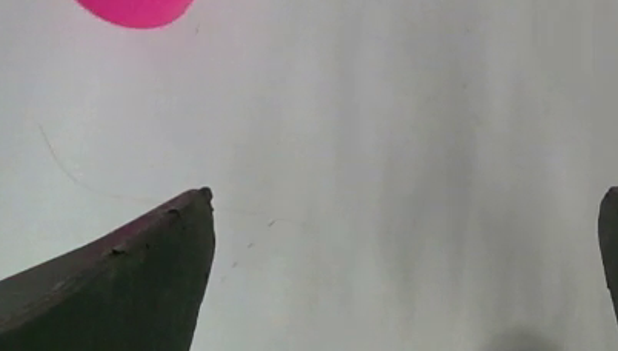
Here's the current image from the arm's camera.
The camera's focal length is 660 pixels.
which of the point at x=606, y=148 and the point at x=314, y=333 does the camera see from farther away the point at x=606, y=148
Does the point at x=385, y=210 sit beyond the 71 centimetres mark from the camera? no
Find the depth of the point at x=219, y=83. No need to be exact. Write numbers in words. forty-one centimetres
Estimate how far the point at x=317, y=60 lies from the point at x=385, y=210 in the physical scene. No need to be exact. Write numbers in words. eleven centimetres
